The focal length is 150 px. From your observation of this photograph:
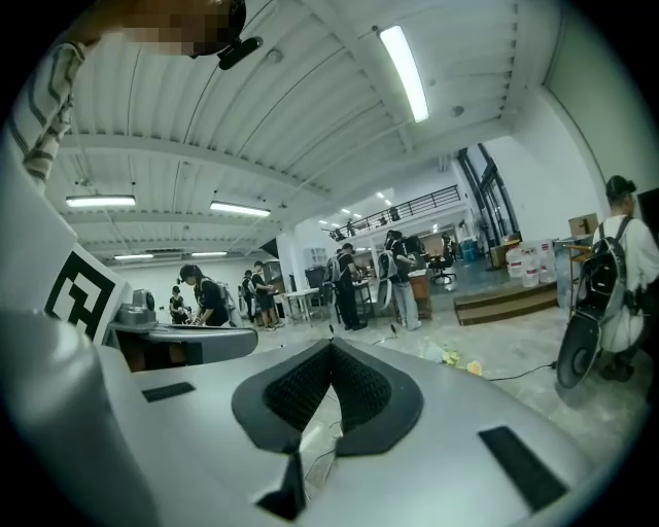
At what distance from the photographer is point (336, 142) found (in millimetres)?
1888

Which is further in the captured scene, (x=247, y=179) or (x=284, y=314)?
(x=284, y=314)

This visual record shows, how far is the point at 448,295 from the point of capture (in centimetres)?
214.5

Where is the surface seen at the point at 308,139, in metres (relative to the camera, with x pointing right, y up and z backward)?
(-0.299, 1.617, -1.734)

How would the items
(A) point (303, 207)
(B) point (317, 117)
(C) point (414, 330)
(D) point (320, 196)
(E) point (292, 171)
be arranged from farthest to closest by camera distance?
(A) point (303, 207) → (D) point (320, 196) → (E) point (292, 171) → (C) point (414, 330) → (B) point (317, 117)

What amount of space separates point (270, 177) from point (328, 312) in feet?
9.816

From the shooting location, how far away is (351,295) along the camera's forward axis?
8.285ft

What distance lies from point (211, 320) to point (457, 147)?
4.327m

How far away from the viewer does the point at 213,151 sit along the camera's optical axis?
4.600 feet

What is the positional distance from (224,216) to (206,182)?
1.316 metres

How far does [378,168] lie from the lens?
8.463ft

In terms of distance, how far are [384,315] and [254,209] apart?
10.352 feet

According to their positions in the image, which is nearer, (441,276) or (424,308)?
(424,308)

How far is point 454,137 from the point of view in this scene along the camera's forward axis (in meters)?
1.731

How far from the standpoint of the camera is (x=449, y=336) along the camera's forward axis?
148.5 centimetres

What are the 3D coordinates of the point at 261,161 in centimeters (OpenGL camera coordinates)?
(-100.5, 144.7, -189.5)

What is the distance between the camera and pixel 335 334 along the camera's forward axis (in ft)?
8.315

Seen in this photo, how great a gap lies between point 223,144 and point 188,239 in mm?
3551

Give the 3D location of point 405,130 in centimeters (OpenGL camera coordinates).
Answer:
(102.0, 181.4, -164.1)

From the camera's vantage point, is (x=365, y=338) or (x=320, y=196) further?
(x=320, y=196)

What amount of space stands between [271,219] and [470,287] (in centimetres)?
461.5

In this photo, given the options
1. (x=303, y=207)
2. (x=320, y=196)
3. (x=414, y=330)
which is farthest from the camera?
(x=303, y=207)

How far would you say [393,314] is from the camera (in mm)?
2666
